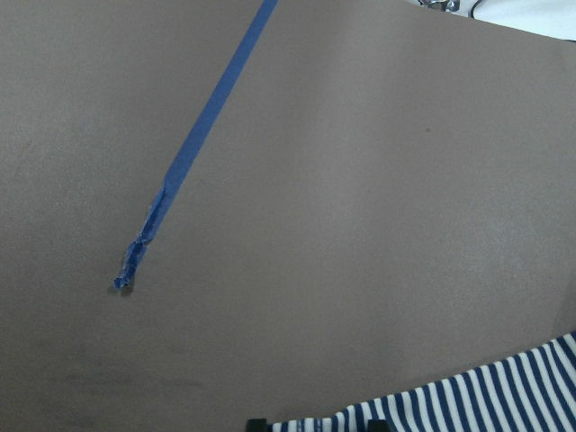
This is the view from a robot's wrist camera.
nearer of the surface at (24, 224) and the surface at (43, 373) = The surface at (43, 373).
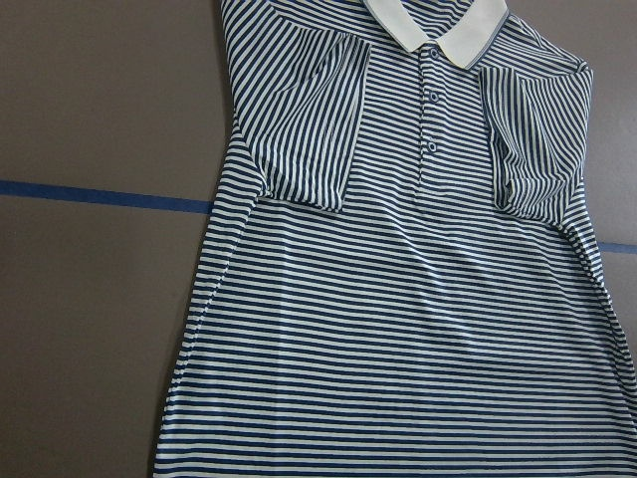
nearer of the surface at (109, 389) and the surface at (401, 240) = The surface at (109, 389).
